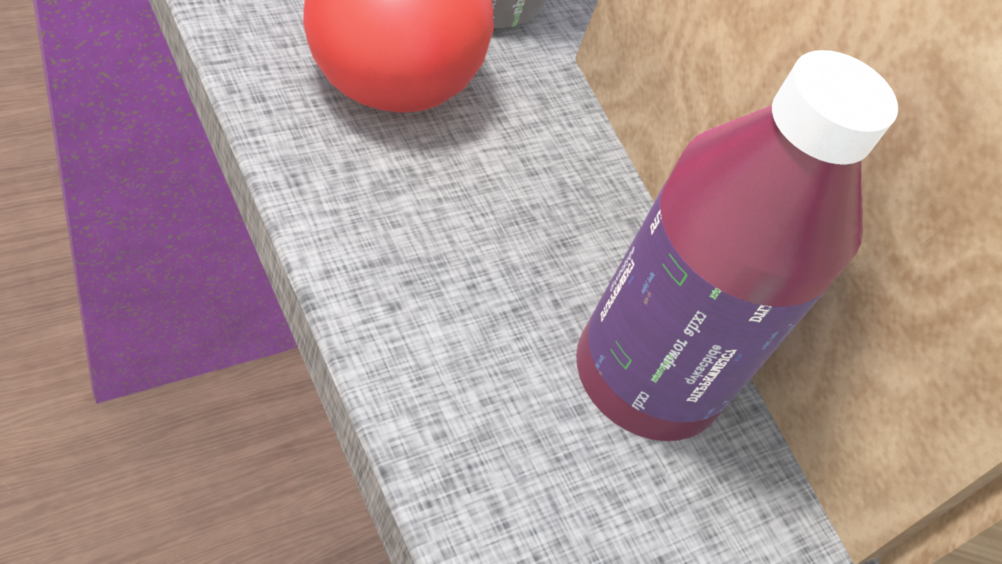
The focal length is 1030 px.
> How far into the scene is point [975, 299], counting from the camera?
~0.298 meters
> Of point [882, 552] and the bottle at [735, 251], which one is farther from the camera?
point [882, 552]
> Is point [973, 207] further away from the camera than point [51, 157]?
no
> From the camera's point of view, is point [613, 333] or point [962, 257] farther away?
point [613, 333]
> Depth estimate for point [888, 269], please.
~0.327 meters
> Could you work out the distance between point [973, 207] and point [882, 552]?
~0.136 meters
